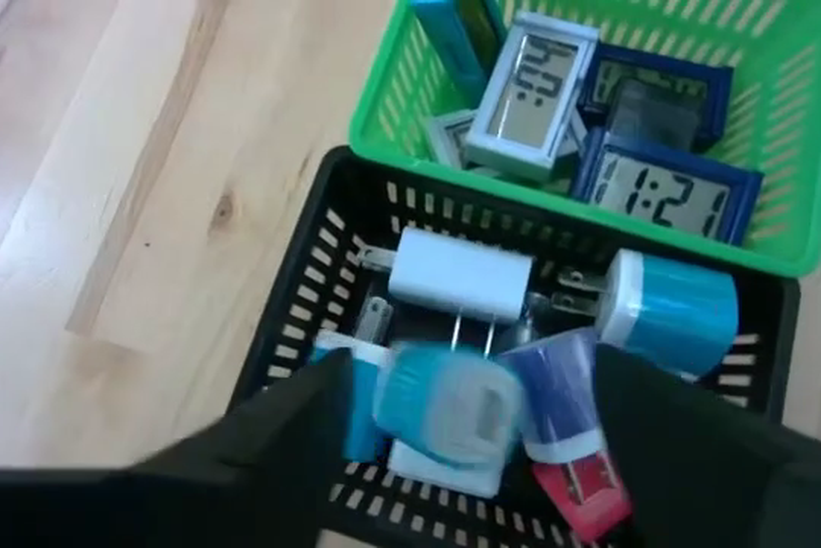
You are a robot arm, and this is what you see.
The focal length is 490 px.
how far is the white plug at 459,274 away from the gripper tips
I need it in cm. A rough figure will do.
6 cm
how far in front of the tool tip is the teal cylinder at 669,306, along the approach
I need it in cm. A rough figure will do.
3 cm
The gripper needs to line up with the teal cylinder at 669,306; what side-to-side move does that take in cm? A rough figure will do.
6 cm right
